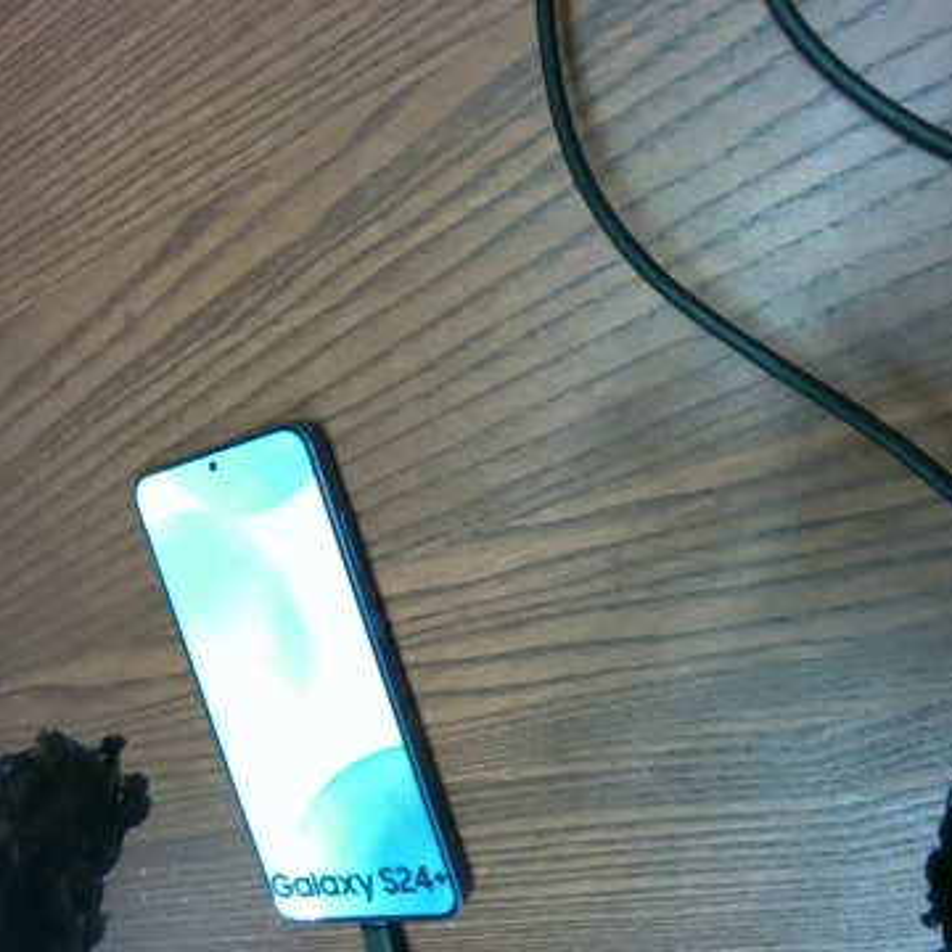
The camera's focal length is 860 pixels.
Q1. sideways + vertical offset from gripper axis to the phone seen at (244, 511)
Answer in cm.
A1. Left by 9.1 centimetres, then down by 4.8 centimetres.

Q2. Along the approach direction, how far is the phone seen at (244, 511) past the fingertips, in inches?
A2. Approximately 6.3 inches.

